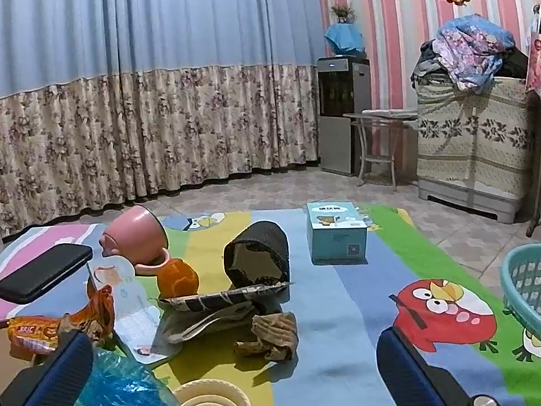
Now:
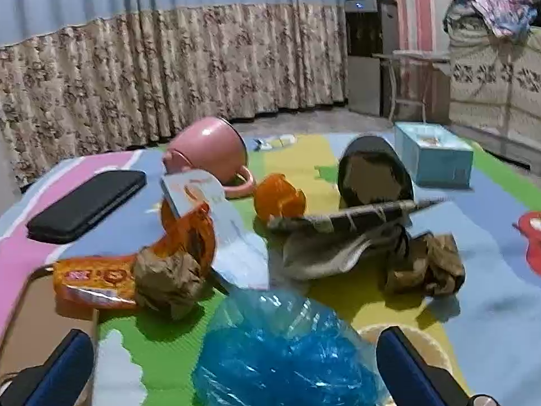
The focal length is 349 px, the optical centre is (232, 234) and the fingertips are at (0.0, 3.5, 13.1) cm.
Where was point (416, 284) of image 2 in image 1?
[258, 351]
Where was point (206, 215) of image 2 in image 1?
[109, 293]
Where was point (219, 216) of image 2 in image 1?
[128, 292]
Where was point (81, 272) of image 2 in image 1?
[28, 327]
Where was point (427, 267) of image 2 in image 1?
[266, 339]
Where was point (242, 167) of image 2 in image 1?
[161, 249]
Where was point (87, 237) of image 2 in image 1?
[39, 299]
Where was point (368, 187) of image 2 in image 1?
[253, 268]
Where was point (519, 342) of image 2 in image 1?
[339, 403]
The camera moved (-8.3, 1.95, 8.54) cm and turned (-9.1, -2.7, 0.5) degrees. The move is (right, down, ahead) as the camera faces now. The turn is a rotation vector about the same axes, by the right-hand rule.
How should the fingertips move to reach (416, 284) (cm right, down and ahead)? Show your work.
Same point in image 1: (258, 351)
Lens distortion: too large to triangulate
Depth: about 20.2 cm
Right of the camera: about 11.9 cm
Down from the camera: about 3.2 cm
Offset = (right, down, depth) - fingertips = (11.9, 3.2, 20.2) - (0.0, 3.5, 13.1) = (11.9, -0.3, 7.1) cm
Between the fingers? no
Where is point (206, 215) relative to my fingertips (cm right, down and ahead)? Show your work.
Same point in image 1: (109, 293)
Lens distortion: too large to triangulate
Depth: about 23.2 cm
Right of the camera = (x - centre x) * depth / focal length = (206 - 232) * 23.2 / 349 = -1.7 cm
Down from the camera = (y - centre y) * depth / focal length = (215 - 234) * 23.2 / 349 = -1.3 cm
Offset = (right, down, depth) - fingertips = (-1.7, -1.3, 23.2) - (0.0, 3.5, 13.1) = (-1.7, -4.8, 10.1) cm
Between the fingers? no
